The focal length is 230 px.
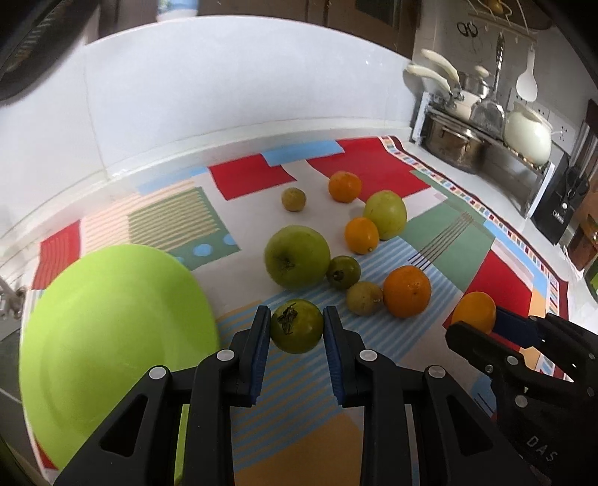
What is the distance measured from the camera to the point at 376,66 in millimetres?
349

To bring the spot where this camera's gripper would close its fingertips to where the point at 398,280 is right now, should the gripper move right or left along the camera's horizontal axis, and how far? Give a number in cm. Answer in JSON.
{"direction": "right", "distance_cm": 7.5}

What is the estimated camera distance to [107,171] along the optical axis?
0.223 metres

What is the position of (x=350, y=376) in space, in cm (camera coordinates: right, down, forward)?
(1.9, 4.3, 7.2)

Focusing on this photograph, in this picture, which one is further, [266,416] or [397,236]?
[397,236]

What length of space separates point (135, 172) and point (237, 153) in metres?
0.157

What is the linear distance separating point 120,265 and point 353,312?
0.695ft

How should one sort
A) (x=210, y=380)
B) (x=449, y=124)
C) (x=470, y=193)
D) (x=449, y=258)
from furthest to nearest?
(x=449, y=124)
(x=470, y=193)
(x=449, y=258)
(x=210, y=380)

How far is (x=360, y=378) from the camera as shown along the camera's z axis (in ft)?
0.232

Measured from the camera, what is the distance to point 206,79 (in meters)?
0.229

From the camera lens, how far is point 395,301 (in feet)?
0.509

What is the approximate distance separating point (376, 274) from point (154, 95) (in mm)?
342

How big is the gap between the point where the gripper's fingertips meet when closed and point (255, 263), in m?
0.086

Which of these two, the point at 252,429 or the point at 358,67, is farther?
the point at 358,67

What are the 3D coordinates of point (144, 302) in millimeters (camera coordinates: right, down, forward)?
(-123, 39, 154)

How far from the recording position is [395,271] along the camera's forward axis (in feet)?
0.542

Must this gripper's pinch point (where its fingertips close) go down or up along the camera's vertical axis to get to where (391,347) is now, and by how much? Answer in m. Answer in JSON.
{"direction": "down", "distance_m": 0.036}

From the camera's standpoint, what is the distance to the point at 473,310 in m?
0.105

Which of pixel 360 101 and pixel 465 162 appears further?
pixel 465 162

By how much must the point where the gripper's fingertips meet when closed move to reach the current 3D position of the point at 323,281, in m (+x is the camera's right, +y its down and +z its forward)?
(0.023, -0.011, 0.062)

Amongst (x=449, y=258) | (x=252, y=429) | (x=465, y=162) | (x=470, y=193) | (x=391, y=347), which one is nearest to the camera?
(x=252, y=429)

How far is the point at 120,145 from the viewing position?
21.5 centimetres

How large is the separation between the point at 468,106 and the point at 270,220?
590 millimetres

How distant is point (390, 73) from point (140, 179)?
0.552 m

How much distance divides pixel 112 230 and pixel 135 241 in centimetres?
5.1

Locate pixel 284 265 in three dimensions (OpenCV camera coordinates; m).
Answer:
(-0.008, 0.008, 0.163)

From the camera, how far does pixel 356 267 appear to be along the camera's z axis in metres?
0.180
